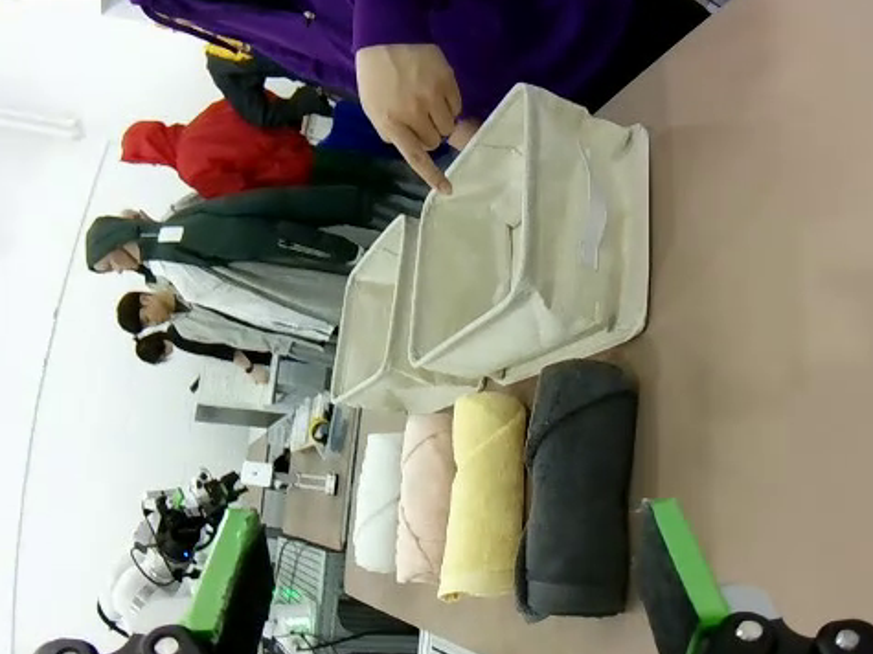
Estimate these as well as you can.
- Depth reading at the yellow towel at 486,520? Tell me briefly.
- Roughly 650mm from the viewpoint.
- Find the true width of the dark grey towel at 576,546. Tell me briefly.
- About 78mm.
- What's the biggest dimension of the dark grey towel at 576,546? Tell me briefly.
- About 202mm, I think.
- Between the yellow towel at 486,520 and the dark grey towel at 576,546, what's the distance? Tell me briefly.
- About 171mm, straight-line.
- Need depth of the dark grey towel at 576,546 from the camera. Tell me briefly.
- I'd say 493mm.
